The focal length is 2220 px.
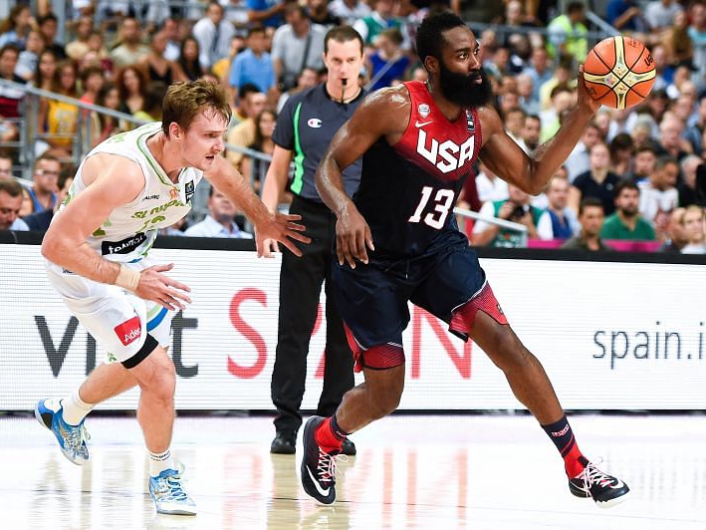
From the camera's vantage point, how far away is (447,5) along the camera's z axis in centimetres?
3168

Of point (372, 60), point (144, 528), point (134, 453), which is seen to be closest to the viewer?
point (144, 528)

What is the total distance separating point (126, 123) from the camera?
71.5 feet

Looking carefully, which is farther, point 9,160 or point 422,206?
point 9,160

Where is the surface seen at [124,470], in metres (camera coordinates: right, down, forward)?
(-1.23, 1.11, 11.95)

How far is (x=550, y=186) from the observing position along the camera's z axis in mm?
22317

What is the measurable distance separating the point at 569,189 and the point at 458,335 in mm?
12928

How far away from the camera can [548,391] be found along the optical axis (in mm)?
9840

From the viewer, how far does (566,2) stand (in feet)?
112

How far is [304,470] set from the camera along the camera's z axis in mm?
10465

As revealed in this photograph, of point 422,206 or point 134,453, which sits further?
point 134,453

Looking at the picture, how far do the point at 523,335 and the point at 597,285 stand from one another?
0.83 m

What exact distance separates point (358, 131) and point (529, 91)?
60.7 ft

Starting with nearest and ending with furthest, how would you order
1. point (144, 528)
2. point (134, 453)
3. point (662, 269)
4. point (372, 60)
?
point (144, 528)
point (134, 453)
point (662, 269)
point (372, 60)

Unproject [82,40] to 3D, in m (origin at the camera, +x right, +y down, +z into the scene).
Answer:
(-3.12, -2.59, 25.62)

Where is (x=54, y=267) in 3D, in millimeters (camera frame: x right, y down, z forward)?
(-1387, 12, 10317)

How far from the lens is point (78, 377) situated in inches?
602

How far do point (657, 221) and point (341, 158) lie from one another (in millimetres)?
13156

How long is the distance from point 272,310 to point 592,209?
445 centimetres

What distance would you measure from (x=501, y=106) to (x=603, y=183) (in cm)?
300

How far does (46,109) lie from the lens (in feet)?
72.5

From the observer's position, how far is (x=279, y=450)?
43.7 feet

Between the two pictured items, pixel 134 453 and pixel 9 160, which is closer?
pixel 134 453
